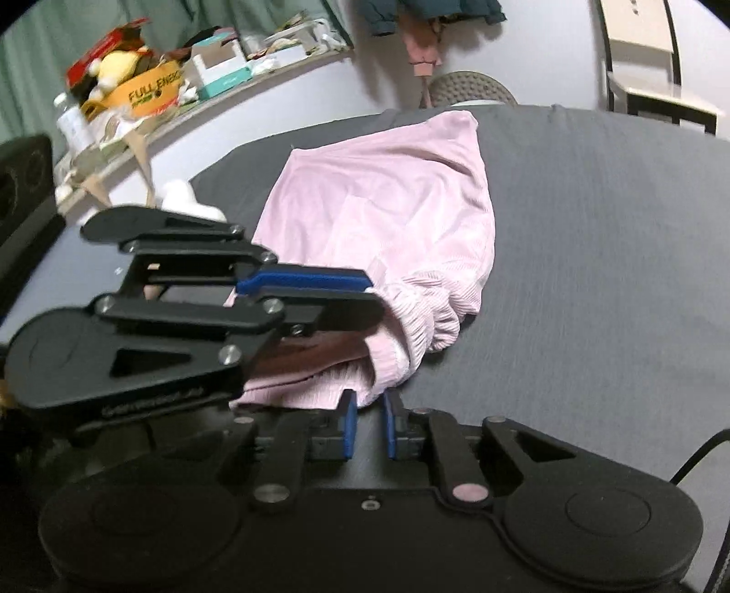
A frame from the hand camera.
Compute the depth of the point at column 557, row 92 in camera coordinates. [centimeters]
Roughly 113.1 centimeters from the viewpoint.
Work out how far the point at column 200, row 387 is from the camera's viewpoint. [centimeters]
Close to 8.7 centimeters.
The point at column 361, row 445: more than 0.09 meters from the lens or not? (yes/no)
yes
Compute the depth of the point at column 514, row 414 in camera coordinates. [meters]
Roughly 0.149 meters from the viewpoint.
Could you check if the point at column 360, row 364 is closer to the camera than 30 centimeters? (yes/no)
yes
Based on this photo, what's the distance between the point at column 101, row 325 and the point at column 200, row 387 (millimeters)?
About 37 millimeters, straight-line.
